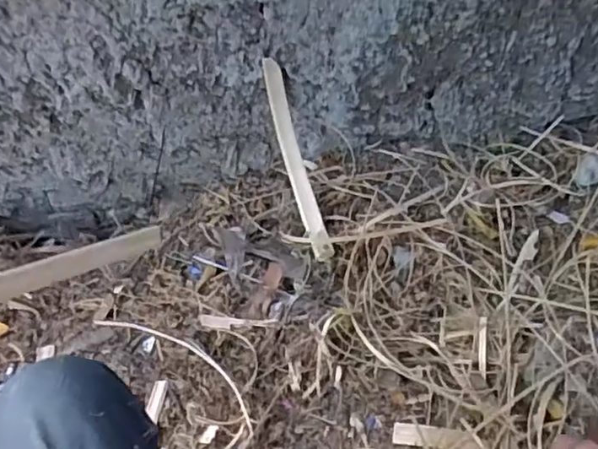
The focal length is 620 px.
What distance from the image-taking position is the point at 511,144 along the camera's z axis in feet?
3.711

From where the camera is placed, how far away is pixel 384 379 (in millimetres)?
900

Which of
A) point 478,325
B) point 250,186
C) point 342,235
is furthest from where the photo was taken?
point 250,186

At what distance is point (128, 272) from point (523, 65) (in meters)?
0.739

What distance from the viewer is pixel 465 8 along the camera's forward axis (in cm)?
91.0

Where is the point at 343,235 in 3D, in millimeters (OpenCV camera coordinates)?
(71, 18, 987)

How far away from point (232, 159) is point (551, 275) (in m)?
0.558

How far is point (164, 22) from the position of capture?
876 mm

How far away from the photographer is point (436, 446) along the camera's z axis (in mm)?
818

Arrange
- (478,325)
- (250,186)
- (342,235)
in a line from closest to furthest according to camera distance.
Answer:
(478,325), (342,235), (250,186)

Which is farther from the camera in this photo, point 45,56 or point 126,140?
point 126,140

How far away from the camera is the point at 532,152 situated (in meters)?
1.114

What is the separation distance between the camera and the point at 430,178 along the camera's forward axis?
104.8 cm

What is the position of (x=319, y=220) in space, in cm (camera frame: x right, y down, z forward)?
(3.2, -0.6, 98.4)

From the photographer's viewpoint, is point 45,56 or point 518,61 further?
point 518,61

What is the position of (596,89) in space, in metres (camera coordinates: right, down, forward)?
(0.512, -0.232, 1.083)

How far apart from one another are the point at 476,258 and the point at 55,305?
26.63 inches

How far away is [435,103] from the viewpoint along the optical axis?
1.055 meters

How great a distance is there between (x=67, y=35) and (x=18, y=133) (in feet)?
0.681

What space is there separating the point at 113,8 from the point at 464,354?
692mm

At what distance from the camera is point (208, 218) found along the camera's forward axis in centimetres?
107.5

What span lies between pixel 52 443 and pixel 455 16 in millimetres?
783
